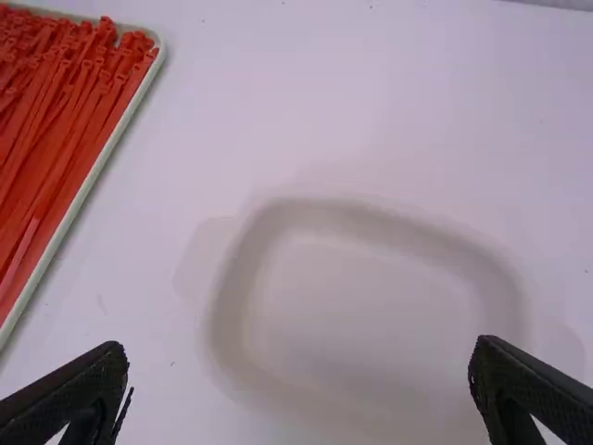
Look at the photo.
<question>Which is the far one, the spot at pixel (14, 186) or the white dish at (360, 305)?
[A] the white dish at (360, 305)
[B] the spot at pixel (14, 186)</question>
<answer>[B]</answer>
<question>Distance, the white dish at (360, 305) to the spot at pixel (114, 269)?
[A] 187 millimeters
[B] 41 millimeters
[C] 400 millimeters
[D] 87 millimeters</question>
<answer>[A]</answer>
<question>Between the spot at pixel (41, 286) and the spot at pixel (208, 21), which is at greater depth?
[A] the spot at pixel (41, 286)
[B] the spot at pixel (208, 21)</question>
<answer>[B]</answer>
